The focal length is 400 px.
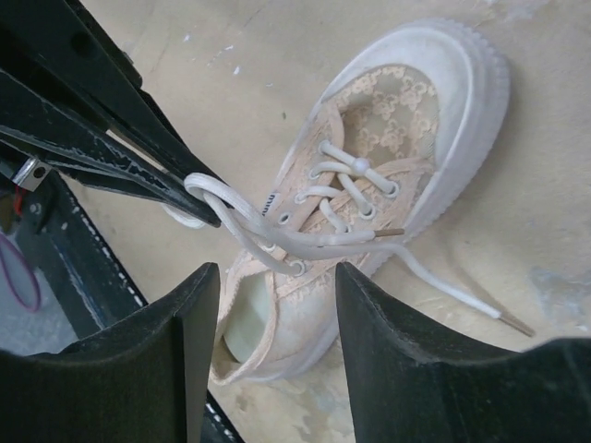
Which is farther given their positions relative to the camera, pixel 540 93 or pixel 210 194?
pixel 540 93

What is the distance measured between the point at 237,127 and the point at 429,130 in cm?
17.2

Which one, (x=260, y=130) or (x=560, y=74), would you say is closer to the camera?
(x=560, y=74)

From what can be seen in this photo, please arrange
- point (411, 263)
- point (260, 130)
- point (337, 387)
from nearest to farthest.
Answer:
point (411, 263) → point (337, 387) → point (260, 130)

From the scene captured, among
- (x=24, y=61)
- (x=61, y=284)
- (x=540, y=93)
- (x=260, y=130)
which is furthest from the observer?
(x=61, y=284)

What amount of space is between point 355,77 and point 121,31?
306mm

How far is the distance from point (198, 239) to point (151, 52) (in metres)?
0.189

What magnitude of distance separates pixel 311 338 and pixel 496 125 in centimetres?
15.0

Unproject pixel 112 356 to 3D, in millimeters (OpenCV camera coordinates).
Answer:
(-29, 22, 62)

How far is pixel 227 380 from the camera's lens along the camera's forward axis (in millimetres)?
225

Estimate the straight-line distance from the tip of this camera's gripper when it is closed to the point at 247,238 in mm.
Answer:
31

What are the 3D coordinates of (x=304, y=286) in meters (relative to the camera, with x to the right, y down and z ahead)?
(0.004, 0.035, 0.218)

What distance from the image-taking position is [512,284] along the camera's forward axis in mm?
222

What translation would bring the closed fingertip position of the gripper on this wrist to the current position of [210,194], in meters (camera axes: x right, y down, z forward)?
(-0.027, -0.028, 0.008)

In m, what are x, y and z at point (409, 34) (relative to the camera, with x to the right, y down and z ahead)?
(0.056, -0.093, 0.202)

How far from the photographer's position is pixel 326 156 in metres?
0.225

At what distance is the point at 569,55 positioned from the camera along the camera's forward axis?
0.682 ft

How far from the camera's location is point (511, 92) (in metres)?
0.221

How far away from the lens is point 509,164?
222mm

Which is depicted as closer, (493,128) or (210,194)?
(210,194)

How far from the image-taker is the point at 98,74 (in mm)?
137

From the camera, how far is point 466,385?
48 millimetres

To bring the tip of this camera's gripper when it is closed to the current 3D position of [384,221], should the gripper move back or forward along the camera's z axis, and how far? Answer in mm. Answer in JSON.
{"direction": "forward", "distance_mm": 59}

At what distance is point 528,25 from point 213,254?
26.5cm

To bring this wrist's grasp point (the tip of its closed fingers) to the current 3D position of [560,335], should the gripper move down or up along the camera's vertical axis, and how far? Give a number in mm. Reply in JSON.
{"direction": "down", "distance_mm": 42}

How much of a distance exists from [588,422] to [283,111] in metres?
0.287

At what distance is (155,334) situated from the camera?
7.9 cm
